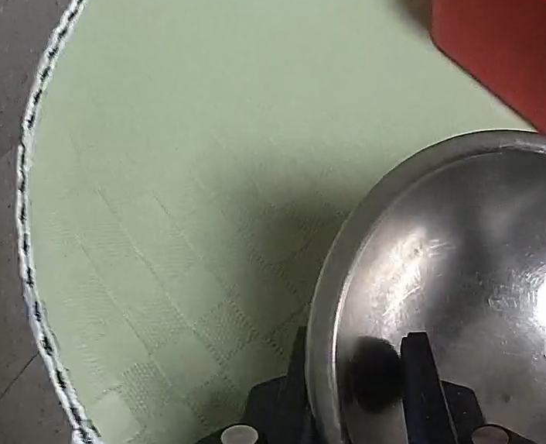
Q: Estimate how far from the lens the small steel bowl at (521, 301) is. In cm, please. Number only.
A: 13.1
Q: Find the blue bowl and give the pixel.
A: Not in view.
